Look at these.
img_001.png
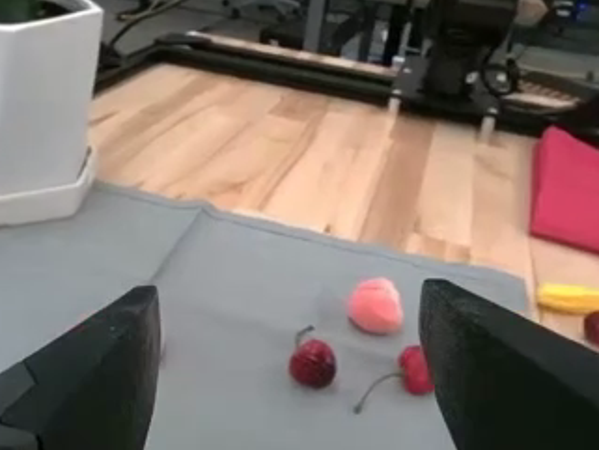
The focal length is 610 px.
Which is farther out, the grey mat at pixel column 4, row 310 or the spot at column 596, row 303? The spot at column 596, row 303
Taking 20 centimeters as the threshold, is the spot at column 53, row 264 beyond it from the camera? Yes
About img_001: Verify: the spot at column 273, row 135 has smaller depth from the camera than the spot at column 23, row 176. No
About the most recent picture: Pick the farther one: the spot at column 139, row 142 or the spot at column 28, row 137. The spot at column 139, row 142
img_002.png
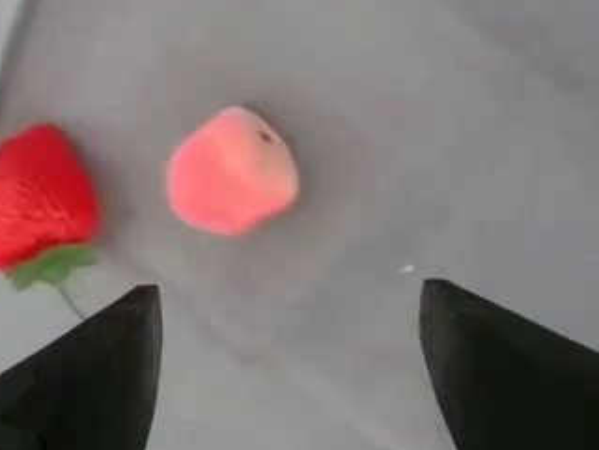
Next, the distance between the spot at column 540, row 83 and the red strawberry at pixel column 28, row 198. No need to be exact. 14 centimeters
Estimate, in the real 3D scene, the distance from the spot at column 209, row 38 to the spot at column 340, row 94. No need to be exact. 4 centimeters
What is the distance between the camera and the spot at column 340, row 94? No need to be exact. 16 centimeters
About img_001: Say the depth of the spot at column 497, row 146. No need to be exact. 67 centimeters
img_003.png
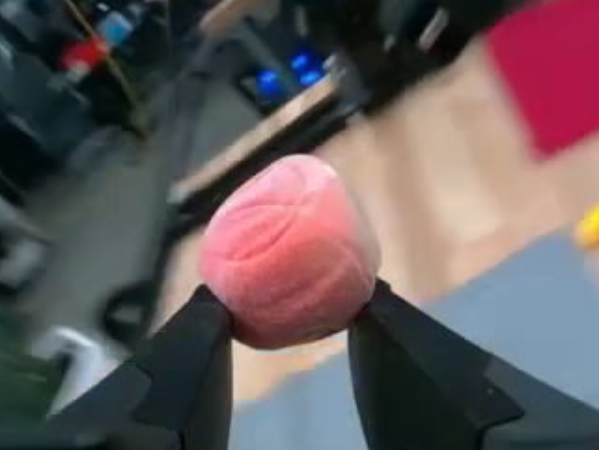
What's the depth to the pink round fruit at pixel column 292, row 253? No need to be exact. 10 centimeters
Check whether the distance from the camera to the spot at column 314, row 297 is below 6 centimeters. No
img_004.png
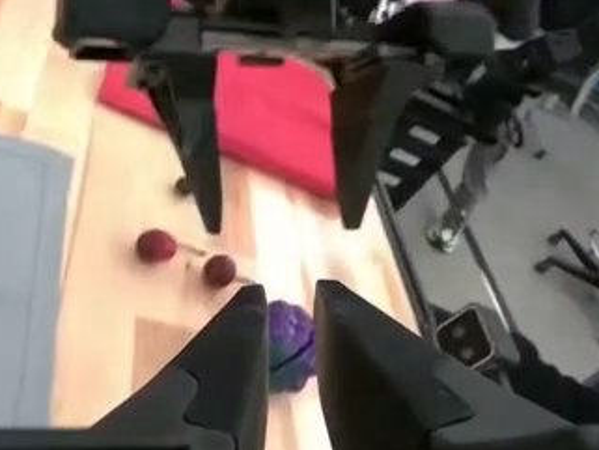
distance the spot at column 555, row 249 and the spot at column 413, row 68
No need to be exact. 337 centimeters
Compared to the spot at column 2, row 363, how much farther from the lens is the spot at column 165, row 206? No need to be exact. 14 centimeters
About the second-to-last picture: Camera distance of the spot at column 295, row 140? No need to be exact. 78 centimeters
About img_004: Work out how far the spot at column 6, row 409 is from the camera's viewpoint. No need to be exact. 26 centimeters
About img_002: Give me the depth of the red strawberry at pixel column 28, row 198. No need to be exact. 16 centimeters
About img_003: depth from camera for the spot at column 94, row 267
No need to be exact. 373 centimeters
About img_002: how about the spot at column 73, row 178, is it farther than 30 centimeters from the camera No
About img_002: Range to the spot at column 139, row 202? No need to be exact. 18 centimeters
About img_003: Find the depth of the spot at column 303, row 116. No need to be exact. 82 centimeters
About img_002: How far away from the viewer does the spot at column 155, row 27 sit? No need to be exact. 16 centimeters
